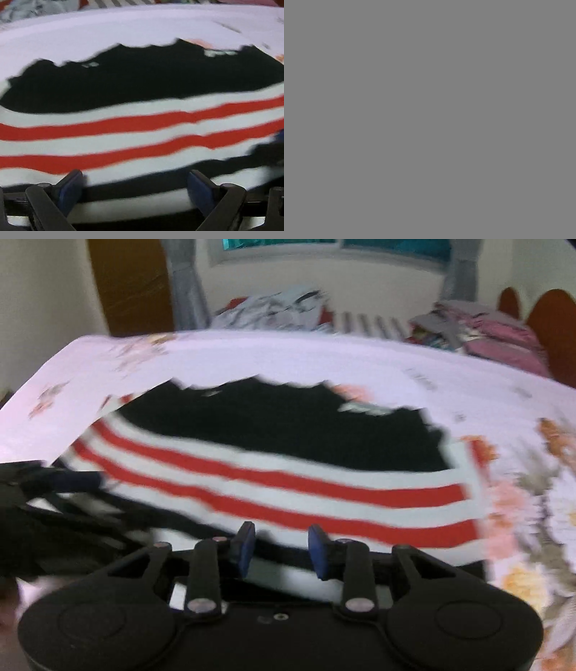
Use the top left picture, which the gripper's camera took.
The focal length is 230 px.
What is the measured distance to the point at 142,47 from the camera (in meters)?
0.33

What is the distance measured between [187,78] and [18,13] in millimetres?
1089

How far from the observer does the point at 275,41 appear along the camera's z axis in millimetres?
397

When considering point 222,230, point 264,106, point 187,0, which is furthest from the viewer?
point 187,0

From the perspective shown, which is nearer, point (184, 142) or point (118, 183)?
point (118, 183)

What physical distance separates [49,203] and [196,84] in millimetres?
221

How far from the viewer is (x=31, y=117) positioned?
213mm

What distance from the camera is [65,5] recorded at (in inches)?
45.41

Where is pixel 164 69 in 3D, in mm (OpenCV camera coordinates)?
(28, -58, 287)

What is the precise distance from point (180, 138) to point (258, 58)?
212mm

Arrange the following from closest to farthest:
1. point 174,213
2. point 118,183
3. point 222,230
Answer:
point 222,230, point 174,213, point 118,183

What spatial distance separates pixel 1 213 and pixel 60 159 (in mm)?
114

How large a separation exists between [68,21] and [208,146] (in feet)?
1.20

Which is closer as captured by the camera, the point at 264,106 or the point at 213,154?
the point at 213,154

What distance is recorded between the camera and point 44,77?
25.5 cm

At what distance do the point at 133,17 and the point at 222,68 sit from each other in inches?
8.84

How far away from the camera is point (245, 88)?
0.26m

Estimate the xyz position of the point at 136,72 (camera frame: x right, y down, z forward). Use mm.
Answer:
(-6, -53, 282)

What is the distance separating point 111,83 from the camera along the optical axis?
261 millimetres

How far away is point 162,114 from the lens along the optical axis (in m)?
0.22

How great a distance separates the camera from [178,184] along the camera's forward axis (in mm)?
159

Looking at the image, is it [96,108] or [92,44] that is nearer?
[96,108]

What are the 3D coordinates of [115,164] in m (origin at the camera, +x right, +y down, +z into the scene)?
(-0.020, 0.038, 0.175)
